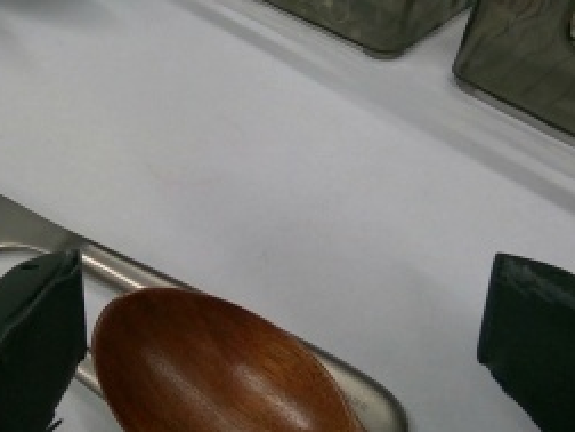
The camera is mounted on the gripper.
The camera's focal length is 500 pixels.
Between the point at (12, 426) and the brown wooden spoon at (229, 405), the more distant from the lens is the brown wooden spoon at (229, 405).
The image puts the point at (366, 152) at a depth of 18.9 cm.
The scene depth at the point at (541, 30) is 18.0 cm.
Between the point at (201, 236) and the point at (331, 115), the lens is nearest to the point at (201, 236).
The vector from the point at (71, 28) to the brown wooden spoon at (229, 405) has a length of 21.9 cm.
The distance from the camera to the point at (71, 28) exceeds that to the point at (172, 270) by 9.6 cm.
distance from the point at (366, 152) to the point at (541, 30) is roughly 6.9 cm
